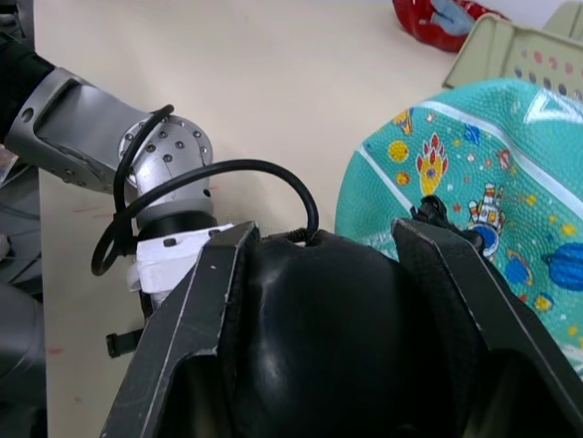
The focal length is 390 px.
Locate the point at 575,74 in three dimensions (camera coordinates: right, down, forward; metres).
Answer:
(0.318, -0.161, 0.422)

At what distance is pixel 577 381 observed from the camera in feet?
0.19

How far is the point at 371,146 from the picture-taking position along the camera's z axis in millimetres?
220

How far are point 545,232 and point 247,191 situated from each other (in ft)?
0.78

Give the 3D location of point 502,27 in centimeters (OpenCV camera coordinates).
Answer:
(25.4, -23.1, 45.3)

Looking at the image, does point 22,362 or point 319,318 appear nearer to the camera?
point 319,318

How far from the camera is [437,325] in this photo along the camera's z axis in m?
0.07

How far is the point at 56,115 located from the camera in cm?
22.7

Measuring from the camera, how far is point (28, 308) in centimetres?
42.5

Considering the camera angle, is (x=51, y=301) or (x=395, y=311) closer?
(x=395, y=311)

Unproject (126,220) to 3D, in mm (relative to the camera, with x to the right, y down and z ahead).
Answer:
(-88, 1, 204)

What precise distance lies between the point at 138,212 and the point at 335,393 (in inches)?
6.58

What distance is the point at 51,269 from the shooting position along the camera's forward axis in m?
0.27

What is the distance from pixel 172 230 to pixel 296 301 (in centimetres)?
14.7

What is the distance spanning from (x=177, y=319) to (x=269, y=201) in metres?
0.27

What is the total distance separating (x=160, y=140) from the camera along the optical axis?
0.760ft

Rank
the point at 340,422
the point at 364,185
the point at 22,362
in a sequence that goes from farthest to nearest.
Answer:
the point at 22,362
the point at 364,185
the point at 340,422

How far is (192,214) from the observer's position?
21.7cm

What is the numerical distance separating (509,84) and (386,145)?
0.06 meters

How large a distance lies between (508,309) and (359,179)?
0.17m

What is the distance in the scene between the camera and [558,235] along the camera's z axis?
15.1 centimetres

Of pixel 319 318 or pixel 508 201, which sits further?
pixel 508 201

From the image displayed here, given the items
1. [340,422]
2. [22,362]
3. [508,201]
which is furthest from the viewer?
[22,362]
